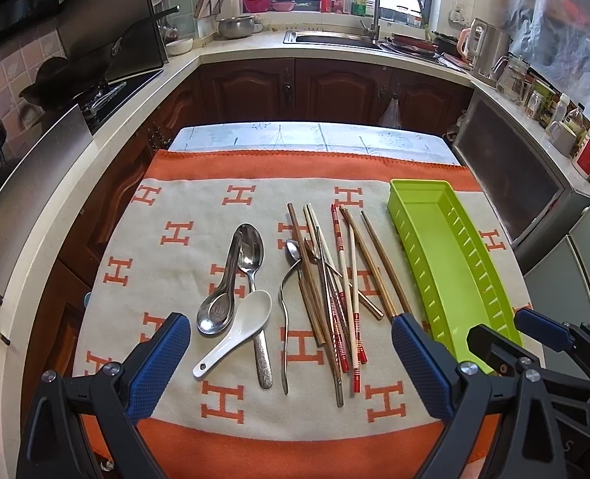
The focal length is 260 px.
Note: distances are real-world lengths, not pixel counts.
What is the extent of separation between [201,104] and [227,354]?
2.886 ft

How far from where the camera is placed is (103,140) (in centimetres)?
35.2

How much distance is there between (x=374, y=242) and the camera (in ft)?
1.112

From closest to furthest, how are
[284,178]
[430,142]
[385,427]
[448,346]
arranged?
[385,427], [448,346], [284,178], [430,142]

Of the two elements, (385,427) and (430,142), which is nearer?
(385,427)

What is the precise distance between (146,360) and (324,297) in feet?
0.776

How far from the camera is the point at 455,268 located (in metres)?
0.316

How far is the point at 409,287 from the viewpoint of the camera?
0.301 metres

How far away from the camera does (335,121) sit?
0.933 m

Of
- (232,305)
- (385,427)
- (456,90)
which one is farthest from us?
(456,90)

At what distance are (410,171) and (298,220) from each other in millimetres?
246

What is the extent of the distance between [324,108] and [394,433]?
0.983 meters

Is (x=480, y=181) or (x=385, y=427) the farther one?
(x=480, y=181)

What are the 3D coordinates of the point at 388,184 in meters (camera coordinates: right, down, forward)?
(0.159, -0.094, 0.411)

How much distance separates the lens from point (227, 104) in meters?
0.861

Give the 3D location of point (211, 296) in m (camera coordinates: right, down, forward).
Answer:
(-0.098, 0.068, 0.288)

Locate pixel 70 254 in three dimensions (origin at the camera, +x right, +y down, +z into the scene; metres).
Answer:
(-0.356, 0.024, 0.293)

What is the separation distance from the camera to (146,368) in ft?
0.235

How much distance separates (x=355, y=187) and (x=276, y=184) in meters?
0.127

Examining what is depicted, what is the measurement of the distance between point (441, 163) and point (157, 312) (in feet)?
1.847

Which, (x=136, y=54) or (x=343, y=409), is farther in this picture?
(x=136, y=54)

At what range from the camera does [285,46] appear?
0.695m

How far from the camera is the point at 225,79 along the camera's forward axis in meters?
0.778
